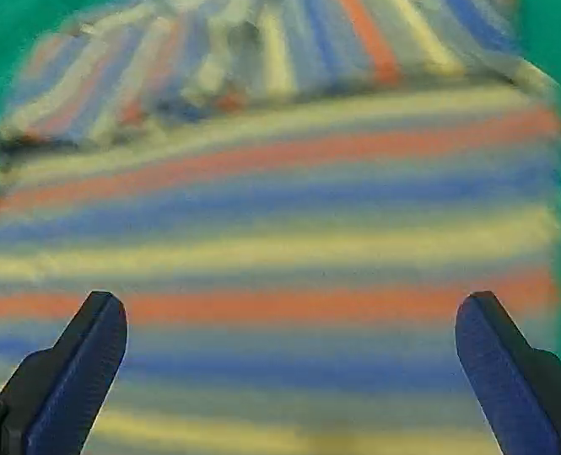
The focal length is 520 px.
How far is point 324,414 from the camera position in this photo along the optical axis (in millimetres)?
191

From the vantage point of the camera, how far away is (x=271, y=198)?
0.833 ft

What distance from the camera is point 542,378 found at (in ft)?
0.269

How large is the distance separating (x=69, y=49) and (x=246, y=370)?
0.371 m

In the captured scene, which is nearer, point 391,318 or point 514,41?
point 391,318

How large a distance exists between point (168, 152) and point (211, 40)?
10.0 cm

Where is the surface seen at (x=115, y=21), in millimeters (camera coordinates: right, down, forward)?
(-156, -189, 439)

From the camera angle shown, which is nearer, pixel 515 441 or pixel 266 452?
pixel 515 441

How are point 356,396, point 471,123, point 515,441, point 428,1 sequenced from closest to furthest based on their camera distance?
point 515,441 < point 356,396 < point 471,123 < point 428,1

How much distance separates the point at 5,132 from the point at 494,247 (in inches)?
15.78

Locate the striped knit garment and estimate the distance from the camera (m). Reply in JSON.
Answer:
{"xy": [282, 222], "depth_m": 0.244}

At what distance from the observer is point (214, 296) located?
23.9 centimetres

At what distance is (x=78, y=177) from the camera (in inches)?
12.99

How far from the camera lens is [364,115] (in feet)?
0.845

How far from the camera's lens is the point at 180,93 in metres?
0.331

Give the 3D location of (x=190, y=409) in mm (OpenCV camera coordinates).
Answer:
(-39, 80, 214)

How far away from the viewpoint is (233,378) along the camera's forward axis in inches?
8.44

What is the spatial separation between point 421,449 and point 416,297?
0.198ft
